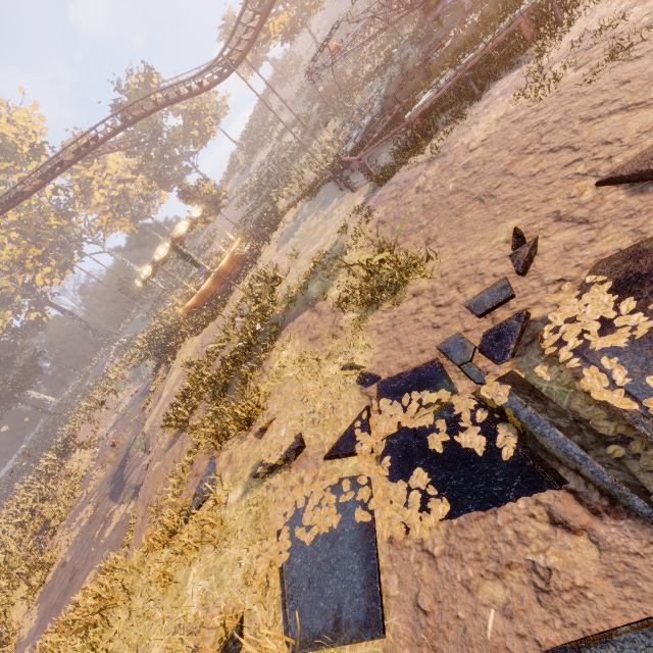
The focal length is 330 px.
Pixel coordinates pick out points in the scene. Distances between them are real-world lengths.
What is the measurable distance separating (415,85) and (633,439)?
1340cm

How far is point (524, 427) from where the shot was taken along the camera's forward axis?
9.87 feet

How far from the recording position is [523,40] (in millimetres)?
8984

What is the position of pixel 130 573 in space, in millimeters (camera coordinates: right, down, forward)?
(-3793, 4778, 6305)

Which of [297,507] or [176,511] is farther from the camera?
[176,511]

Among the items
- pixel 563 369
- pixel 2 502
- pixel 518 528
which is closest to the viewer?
pixel 518 528

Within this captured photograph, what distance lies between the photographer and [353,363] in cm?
591

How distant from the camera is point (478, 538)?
2.91 metres

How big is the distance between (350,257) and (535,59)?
584 cm

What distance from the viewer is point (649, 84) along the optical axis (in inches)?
182

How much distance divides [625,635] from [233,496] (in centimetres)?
533

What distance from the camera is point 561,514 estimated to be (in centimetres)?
259

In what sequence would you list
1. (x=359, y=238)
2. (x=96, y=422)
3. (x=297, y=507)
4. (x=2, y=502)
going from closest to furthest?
(x=297, y=507) → (x=359, y=238) → (x=96, y=422) → (x=2, y=502)

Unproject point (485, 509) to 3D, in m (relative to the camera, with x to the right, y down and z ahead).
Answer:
(1.46, 1.69, 3.01)

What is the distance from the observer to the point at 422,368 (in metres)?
4.51

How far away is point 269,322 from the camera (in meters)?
9.92

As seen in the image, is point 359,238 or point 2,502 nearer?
point 359,238

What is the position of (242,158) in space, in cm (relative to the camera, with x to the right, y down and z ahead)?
(-1602, -3194, 6212)

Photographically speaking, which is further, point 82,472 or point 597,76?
point 82,472

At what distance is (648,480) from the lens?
2352 millimetres

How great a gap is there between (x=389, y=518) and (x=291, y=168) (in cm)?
3626

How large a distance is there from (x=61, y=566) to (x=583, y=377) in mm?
19110

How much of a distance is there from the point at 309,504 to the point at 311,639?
1.43m
